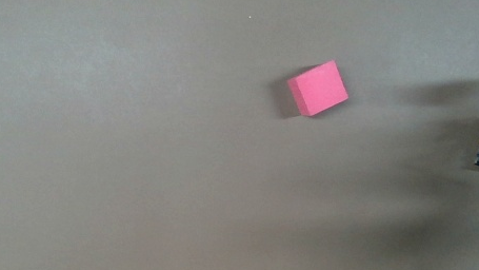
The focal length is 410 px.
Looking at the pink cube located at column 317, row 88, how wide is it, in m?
It's about 0.071m across.
